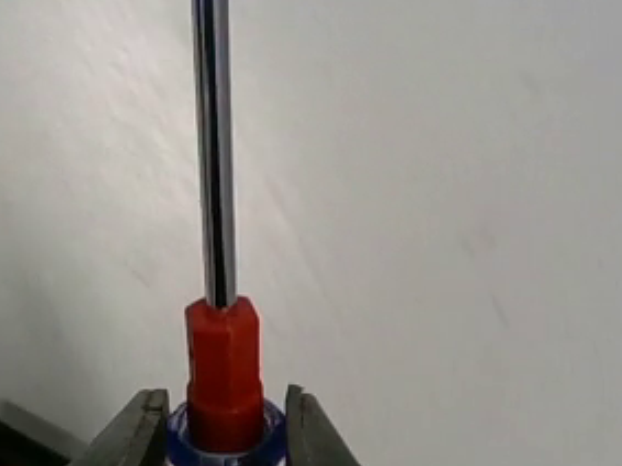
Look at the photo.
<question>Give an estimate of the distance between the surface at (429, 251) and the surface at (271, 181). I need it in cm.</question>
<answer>7.4</answer>
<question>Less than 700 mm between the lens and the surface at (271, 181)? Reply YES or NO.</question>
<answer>YES</answer>
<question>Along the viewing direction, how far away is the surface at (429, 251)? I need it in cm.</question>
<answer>36.7</answer>
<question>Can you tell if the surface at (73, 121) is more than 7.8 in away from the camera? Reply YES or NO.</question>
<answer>YES</answer>
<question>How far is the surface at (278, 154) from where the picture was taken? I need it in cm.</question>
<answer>34.9</answer>
